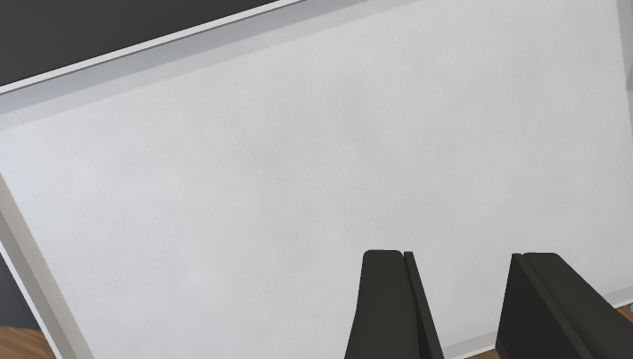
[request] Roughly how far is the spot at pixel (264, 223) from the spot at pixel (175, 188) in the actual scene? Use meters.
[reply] approx 0.041 m
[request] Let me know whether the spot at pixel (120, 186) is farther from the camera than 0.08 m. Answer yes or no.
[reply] yes
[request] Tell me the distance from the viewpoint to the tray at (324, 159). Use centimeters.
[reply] It's roughly 20.1 cm from the lens.
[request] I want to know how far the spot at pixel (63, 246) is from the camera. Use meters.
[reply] Approximately 0.200 m.
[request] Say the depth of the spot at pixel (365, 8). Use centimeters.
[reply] Approximately 18.6 cm.
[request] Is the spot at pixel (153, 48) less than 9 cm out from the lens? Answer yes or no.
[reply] no
